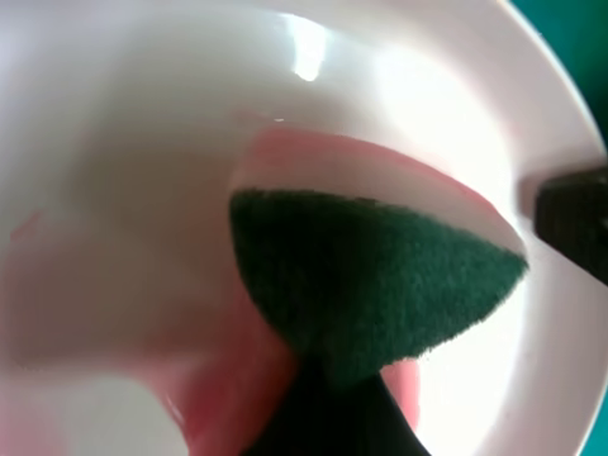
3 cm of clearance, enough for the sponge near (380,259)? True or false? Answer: False
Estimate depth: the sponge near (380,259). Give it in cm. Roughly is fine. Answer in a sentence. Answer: The sponge near (380,259) sits 7 cm from the camera.
